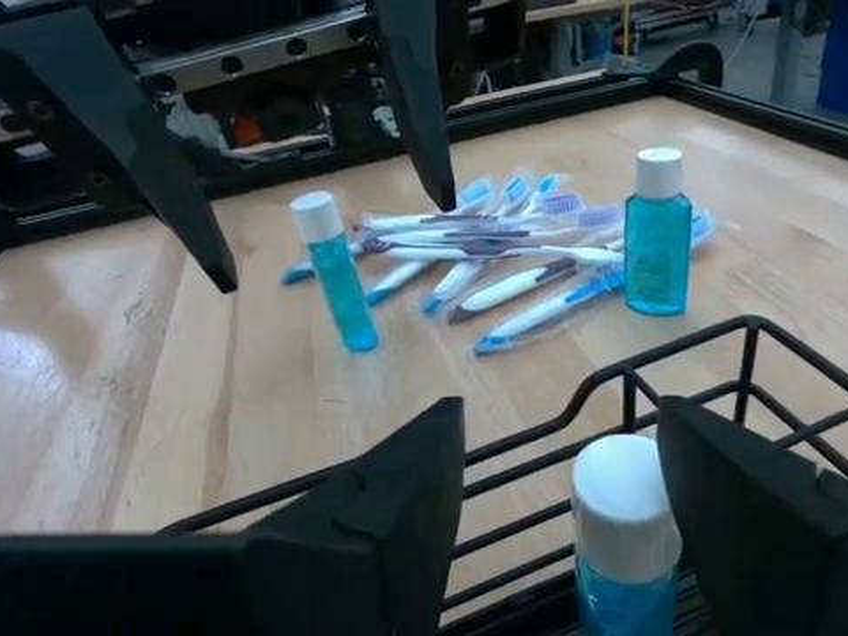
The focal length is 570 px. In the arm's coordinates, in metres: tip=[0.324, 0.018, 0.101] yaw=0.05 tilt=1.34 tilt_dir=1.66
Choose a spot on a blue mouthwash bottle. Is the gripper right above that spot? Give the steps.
Blue mouthwash bottle: at (612, 470)
Where the gripper would land: (573, 485)
Error right in the picture ≈ 0.008 m
Error up in the picture ≈ 0.004 m
Picture right, in the arm's axes = (cos(yaw), sin(yaw)) = (cos(0.05), sin(0.05)) = (0.999, 0.050)
Picture up, in the arm's axes = (-sin(yaw), cos(yaw)) = (-0.050, 0.999)
Move = error right × picture right + error up × picture up = 0.008 × (0.999, 0.050) + 0.004 × (-0.050, 0.999) = (0.008, 0.004) m
Goal = tip + move = (0.324, 0.018) + (0.008, 0.004) = (0.332, 0.022) m
Length of the move = √(0.008² + 0.004²) = 0.009 m
Lined up (within 0.02 m)? 0.009 < 0.02, so yes
